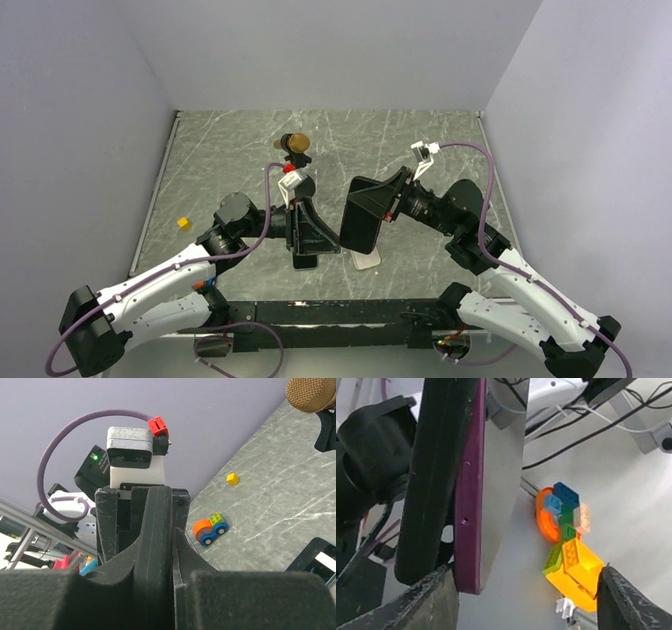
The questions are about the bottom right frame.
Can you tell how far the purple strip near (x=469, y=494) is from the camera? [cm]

It's about 12.6 centimeters away.

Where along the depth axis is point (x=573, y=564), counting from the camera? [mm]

Looks like 828 millimeters.

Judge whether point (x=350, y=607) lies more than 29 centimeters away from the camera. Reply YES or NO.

YES

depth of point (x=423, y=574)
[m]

0.134 meters or so.

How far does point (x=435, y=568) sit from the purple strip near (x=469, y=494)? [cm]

Estimated: 2.4 centimeters.

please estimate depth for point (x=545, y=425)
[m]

Its depth is about 0.793 meters.

